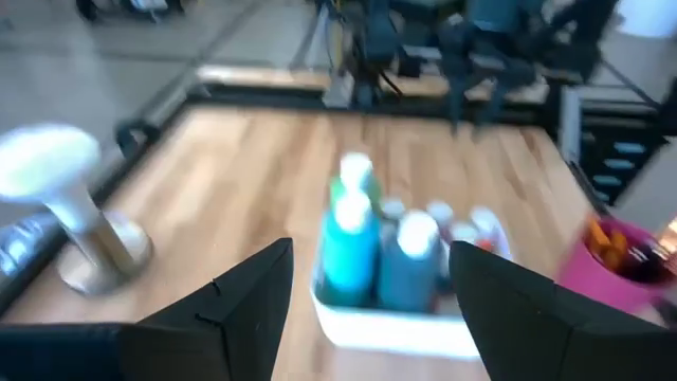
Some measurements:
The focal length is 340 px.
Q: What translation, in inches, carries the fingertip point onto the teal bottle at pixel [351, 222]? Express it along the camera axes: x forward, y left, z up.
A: (6.4, 0.1, -0.2)
